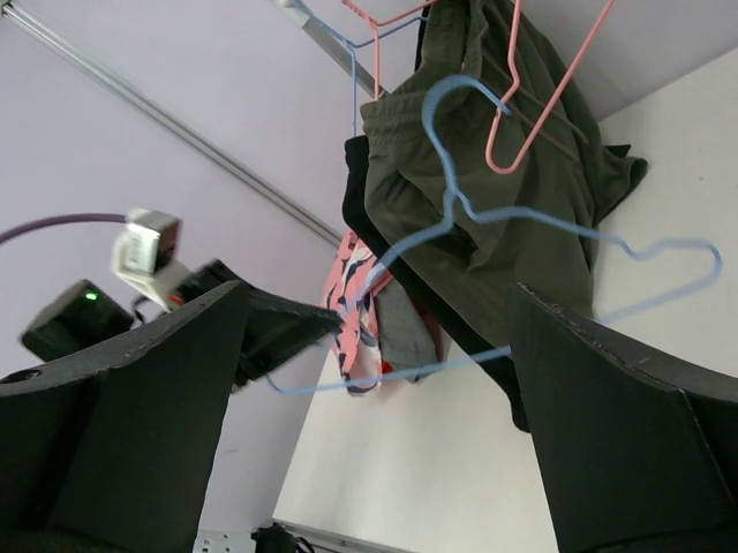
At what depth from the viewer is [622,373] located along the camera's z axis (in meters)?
0.08

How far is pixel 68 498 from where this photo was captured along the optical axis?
0.230ft

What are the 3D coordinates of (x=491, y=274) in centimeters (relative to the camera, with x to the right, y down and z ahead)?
(13.8, -0.5, 53.1)

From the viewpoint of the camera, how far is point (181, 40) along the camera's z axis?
2.754ft

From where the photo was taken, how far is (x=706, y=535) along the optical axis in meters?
0.06

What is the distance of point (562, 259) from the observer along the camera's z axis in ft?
1.89

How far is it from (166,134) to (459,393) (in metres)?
0.85

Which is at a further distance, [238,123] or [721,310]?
[238,123]

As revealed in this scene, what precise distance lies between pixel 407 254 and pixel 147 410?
41.1cm

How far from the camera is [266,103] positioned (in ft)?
2.98

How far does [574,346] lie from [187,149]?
3.630ft

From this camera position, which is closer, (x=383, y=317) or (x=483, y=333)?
(x=483, y=333)

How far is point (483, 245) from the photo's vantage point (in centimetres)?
50.3

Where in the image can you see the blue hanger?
(520, 214)

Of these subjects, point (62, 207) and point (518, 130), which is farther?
point (62, 207)

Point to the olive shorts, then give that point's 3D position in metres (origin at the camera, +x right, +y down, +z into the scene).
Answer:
(540, 248), at (0.209, -0.039, 0.566)

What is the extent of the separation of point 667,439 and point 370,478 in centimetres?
74.2

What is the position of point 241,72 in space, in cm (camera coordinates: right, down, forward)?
(-25.6, -39.9, 86.4)

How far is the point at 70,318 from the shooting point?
34.7cm
